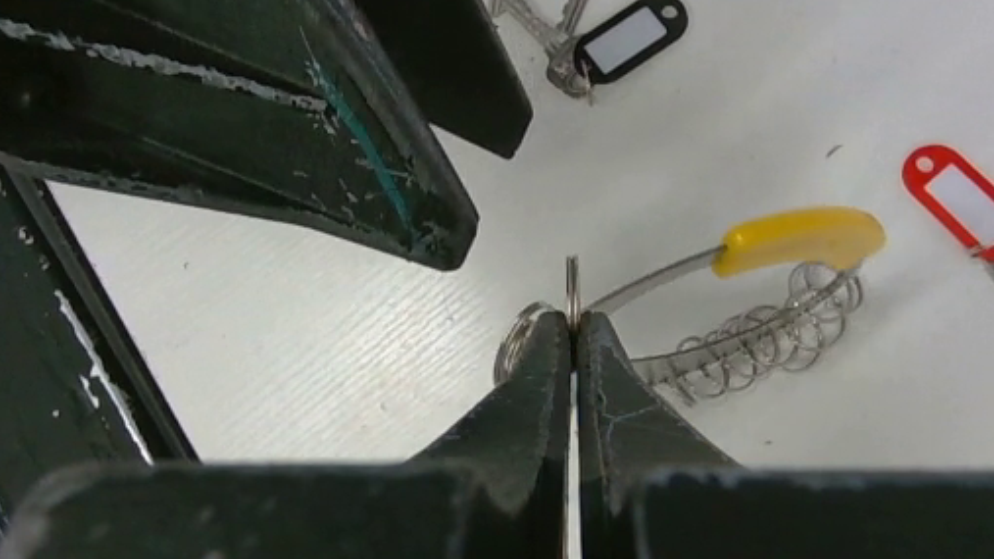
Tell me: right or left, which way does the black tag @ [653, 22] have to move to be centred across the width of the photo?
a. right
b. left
b.
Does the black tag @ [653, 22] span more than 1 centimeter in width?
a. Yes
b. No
a.
